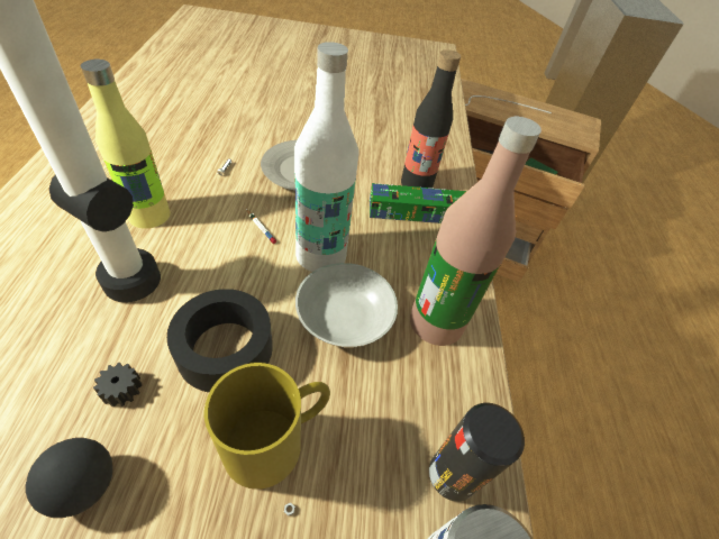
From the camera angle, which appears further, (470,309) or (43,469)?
(470,309)

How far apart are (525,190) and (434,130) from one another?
2.377 feet

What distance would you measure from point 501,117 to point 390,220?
0.875 metres

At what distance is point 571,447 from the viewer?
1.237 meters

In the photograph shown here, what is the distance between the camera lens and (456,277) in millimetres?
463

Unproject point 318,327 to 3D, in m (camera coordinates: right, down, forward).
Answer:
(-0.053, 0.075, 0.554)

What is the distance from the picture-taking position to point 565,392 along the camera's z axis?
4.430ft

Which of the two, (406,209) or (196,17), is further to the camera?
(196,17)

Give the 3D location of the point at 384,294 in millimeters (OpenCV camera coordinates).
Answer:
(34, 34, 581)

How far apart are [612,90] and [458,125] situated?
930 millimetres

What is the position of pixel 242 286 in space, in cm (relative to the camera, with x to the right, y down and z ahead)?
(-16.3, 2.4, 59.3)

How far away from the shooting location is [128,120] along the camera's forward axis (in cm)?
53.5

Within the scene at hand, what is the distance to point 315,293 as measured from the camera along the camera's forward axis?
582 millimetres

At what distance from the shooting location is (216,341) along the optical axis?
1.754 ft

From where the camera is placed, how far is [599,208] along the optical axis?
6.509ft

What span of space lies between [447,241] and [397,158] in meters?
0.426

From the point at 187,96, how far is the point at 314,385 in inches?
29.43

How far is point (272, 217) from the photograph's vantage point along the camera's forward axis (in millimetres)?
688

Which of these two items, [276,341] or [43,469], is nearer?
[43,469]

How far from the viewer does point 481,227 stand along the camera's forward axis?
415mm

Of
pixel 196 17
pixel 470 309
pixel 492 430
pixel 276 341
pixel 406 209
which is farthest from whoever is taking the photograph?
pixel 196 17

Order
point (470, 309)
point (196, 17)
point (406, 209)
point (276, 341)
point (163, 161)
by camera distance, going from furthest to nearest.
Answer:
point (196, 17) > point (163, 161) > point (406, 209) > point (276, 341) > point (470, 309)
